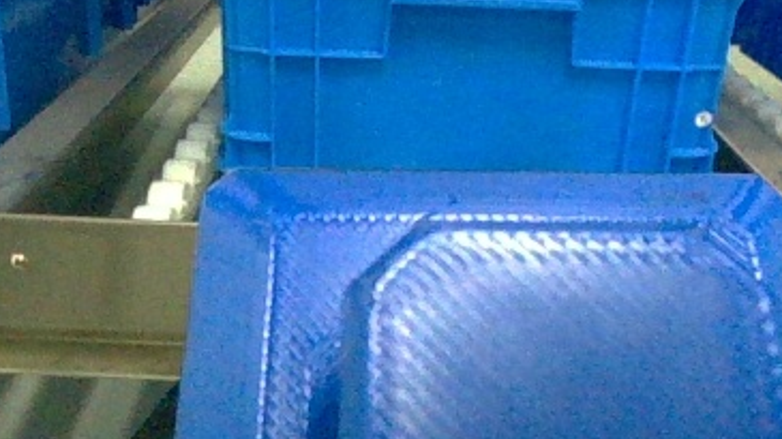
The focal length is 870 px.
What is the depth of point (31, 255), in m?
0.454
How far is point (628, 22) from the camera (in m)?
0.485
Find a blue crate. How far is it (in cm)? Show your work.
Position in the image: (416, 16)
Edge pixels: (225, 16), (730, 21)
Span in the image = sqrt((730 - 225)^2 + (21 - 16)^2) = 505 px
Physical span ≈ 28.6 cm
Depth = focal length * physical span / span in the image = 870 * 28.6 / 505 = 49.3 cm
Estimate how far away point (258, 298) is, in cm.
6.8
